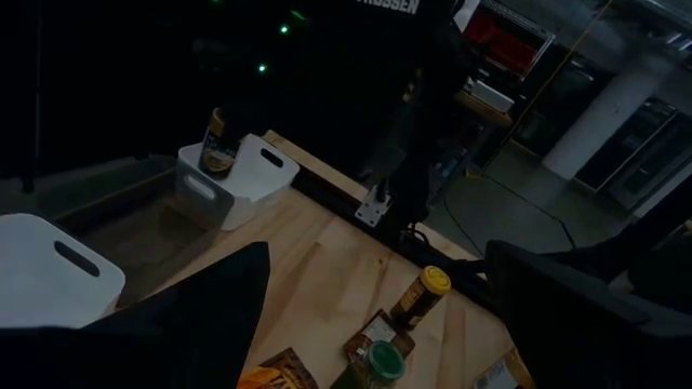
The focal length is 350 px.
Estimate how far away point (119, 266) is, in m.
0.44
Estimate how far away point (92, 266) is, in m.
0.35
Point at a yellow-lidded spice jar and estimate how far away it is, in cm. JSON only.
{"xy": [430, 285], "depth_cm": 52.8}
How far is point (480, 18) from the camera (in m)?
3.88
